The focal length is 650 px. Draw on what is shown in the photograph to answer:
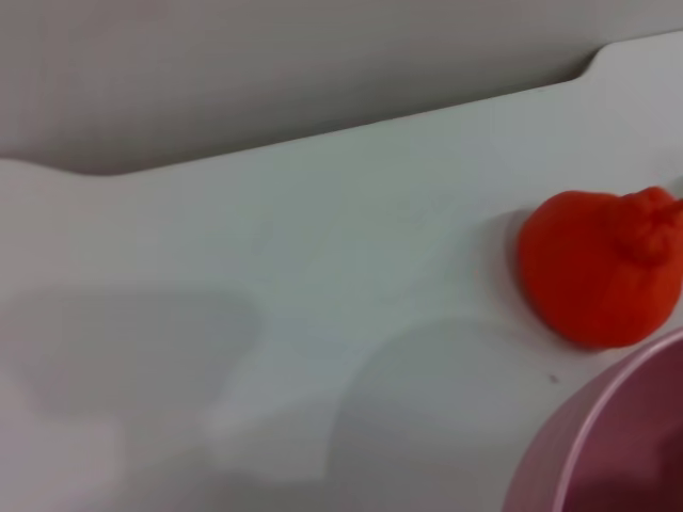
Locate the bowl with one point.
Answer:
[602, 431]

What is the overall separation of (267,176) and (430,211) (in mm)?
85

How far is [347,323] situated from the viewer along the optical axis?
0.289 meters

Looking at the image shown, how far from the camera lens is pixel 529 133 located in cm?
38.0

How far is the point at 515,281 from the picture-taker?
325mm

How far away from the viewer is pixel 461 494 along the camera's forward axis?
26.5cm

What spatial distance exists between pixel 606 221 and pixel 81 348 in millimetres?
231

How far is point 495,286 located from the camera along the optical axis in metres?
0.320

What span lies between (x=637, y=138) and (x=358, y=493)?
0.283 metres

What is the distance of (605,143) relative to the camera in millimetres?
392

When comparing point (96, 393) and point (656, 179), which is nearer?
point (96, 393)

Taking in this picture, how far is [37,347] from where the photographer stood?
9.94 inches

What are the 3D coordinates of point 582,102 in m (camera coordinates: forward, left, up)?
(0.405, -0.153, 0.096)

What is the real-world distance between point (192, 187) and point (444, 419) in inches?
6.10

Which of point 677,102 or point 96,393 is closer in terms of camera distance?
point 96,393

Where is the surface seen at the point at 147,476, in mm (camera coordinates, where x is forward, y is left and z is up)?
(239, 68, -79)

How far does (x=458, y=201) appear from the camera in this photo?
1.119ft
